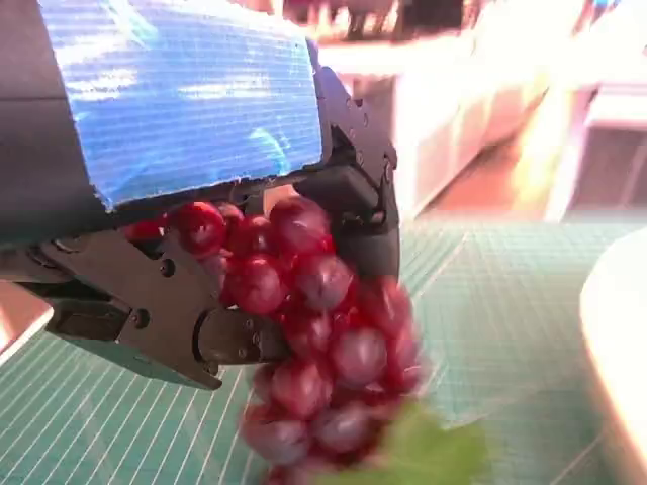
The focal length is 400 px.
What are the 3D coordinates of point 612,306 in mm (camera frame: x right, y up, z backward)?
(126, -27, -170)

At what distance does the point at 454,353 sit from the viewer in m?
0.218

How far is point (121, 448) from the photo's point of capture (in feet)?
0.573

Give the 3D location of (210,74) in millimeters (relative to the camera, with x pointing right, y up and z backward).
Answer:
(-18, 27, -62)

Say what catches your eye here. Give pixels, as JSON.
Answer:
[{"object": "green leaf", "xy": [425, 460]}]

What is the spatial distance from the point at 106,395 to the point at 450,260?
241 millimetres

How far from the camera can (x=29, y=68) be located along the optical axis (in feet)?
0.151

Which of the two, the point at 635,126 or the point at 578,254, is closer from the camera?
the point at 578,254

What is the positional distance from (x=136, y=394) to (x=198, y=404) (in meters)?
0.035

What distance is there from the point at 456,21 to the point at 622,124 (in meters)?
0.910

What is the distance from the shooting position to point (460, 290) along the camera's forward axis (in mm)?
268

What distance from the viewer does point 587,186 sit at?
1065 millimetres

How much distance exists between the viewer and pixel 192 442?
17.6 centimetres

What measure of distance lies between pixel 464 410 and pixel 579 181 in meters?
1.110

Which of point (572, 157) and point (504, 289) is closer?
point (504, 289)

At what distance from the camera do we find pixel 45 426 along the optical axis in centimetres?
18.7

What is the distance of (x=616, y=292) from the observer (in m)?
0.178
